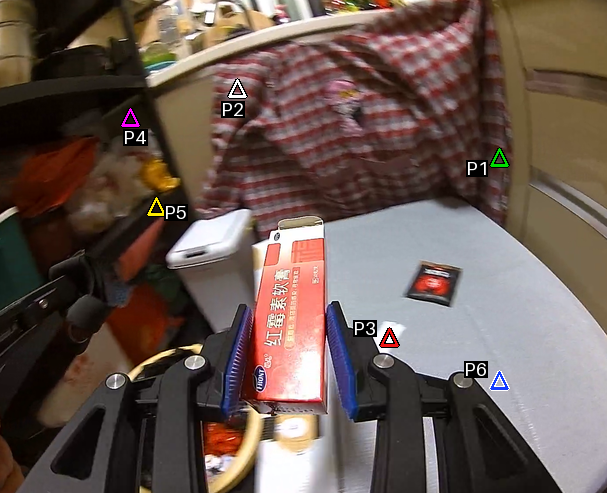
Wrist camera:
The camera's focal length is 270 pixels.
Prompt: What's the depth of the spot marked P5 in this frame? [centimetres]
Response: approximately 62.6 centimeters

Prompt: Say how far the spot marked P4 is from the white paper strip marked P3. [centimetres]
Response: approximately 90.5 centimeters

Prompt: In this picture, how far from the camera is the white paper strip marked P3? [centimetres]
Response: approximately 32.1 centimeters

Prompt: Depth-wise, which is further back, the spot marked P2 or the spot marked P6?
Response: the spot marked P2

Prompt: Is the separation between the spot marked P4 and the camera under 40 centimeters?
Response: no

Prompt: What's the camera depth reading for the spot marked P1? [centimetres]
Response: approximately 42.9 centimeters

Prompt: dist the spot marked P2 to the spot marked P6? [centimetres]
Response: approximately 79.0 centimeters

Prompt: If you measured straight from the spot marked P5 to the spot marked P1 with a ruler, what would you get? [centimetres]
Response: approximately 81.5 centimeters

